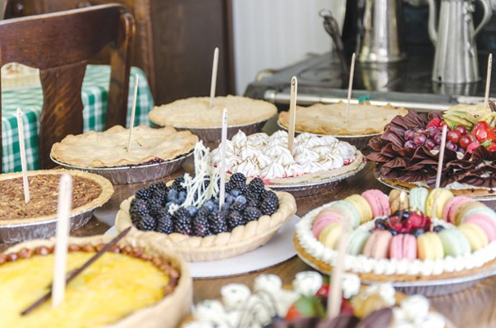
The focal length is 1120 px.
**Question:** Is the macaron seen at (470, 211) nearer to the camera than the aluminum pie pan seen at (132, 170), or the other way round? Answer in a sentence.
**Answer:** Checking the aluminum pie pan seen at (132, 170) against the macaron seen at (470, 211), the one with less depth is the macaron.

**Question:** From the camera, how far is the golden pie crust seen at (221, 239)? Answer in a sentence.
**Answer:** Looking through the camera, the golden pie crust seen at (221, 239) is about 152.5 cm away.

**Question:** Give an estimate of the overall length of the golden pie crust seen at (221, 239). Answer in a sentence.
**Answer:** The overall length of the golden pie crust seen at (221, 239) works out to 23.8 cm.

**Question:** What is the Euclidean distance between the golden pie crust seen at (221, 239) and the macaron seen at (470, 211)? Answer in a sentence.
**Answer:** A straight line from the golden pie crust seen at (221, 239) to the macaron seen at (470, 211) would be 33.7 cm long.

